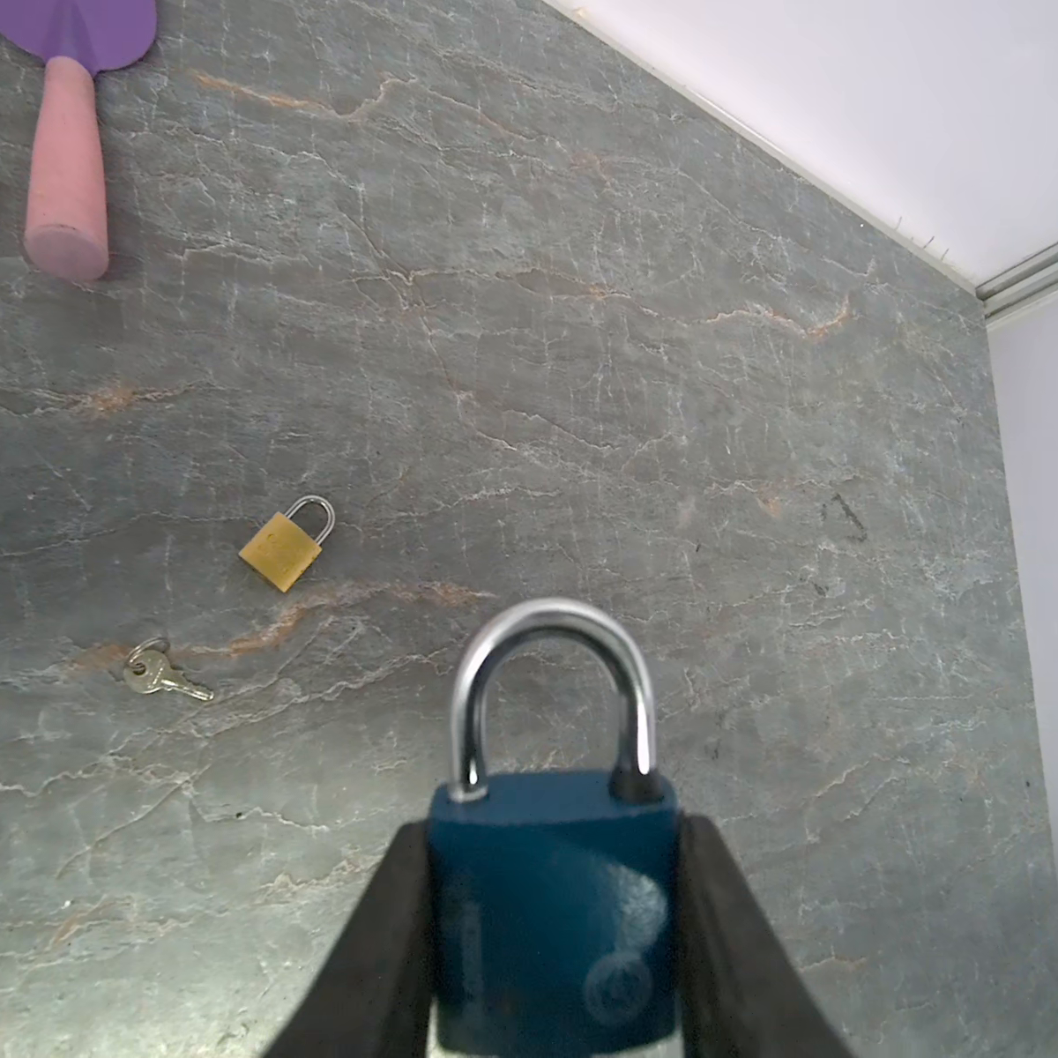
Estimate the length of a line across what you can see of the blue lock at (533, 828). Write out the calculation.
Real size ≈ 3.5 cm
Edge pixels: (428, 828), (676, 828)
Size in the image = 676 − 428 = 248 px
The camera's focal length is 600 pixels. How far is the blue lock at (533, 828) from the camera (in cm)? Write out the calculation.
Distance = focal length × real size / size in the image = 600 × 3.5 / 248 = 8.5 cm
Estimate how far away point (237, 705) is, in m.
0.247
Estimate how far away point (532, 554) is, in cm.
32.4
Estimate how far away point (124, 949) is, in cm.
21.4
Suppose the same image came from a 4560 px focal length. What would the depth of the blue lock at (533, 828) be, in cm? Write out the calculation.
Distance = focal length × real size / size in the image = 4560 × 3.5 / 248 = 64.4 cm
